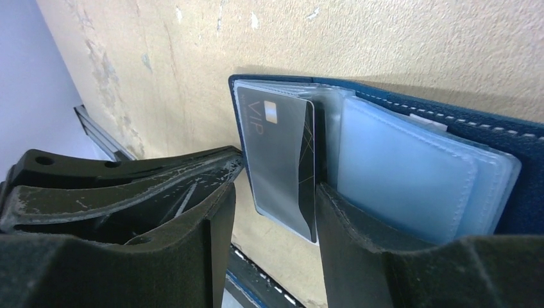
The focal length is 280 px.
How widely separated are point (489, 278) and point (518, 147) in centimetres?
7.4

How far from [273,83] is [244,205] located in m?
0.132

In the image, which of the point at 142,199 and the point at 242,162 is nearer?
the point at 142,199

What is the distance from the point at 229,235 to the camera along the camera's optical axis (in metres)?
0.130

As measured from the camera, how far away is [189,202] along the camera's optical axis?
0.593 feet

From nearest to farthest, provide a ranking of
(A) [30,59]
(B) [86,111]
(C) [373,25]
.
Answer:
(C) [373,25], (A) [30,59], (B) [86,111]

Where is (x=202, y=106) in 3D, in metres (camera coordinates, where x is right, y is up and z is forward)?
(-0.057, 0.040, 0.213)

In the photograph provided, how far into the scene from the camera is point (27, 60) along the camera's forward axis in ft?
1.589

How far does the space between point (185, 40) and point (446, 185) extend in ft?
0.582

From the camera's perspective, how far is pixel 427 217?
4.00 inches

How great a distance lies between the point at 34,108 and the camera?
520 millimetres

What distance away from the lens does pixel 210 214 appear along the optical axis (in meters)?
0.098

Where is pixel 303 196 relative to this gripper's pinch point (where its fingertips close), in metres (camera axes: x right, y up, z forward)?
(0.016, -0.005, 0.001)

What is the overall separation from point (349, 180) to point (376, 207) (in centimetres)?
1.6

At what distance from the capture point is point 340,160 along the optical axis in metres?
0.125

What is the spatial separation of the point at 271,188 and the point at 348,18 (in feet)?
0.328

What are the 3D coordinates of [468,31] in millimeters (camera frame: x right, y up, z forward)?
(58, 38, 83)

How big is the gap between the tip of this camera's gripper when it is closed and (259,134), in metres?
0.030

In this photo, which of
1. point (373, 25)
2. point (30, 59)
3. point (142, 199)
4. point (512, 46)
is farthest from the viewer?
point (30, 59)

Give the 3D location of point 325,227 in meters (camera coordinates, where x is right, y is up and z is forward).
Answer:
(0.020, -0.029, 0.117)

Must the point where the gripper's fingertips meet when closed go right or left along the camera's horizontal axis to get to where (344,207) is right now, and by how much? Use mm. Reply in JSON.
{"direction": "right", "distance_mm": 27}

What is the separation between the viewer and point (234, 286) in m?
0.348

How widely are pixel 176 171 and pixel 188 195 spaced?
0.060 ft

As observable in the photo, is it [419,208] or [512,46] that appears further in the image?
[419,208]

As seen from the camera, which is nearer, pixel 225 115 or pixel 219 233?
pixel 219 233

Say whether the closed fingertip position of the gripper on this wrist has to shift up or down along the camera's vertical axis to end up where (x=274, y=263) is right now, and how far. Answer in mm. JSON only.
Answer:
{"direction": "down", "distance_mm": 81}

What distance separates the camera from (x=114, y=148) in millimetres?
490
